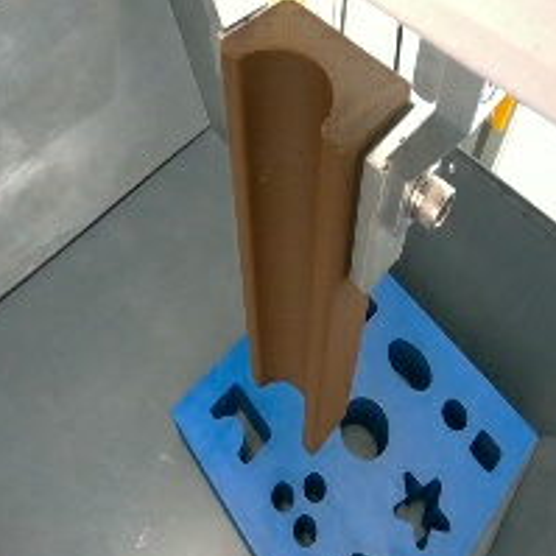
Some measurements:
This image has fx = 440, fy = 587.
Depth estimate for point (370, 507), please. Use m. In this image, the depth of point (370, 507) is roughly 0.347 meters.
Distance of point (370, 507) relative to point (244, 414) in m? Point (244, 414) and point (370, 507) are 0.141 meters apart.
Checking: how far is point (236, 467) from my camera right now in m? From the lens, point (236, 467) is about 0.361 meters away.
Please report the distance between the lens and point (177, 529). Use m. The camera depth at point (177, 529) is 0.387 meters.
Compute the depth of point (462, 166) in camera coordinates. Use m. The z-distance from the camera to point (462, 166) is 0.394 meters.
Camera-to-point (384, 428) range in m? Point (384, 428) lies at roughly 0.389 meters from the camera.
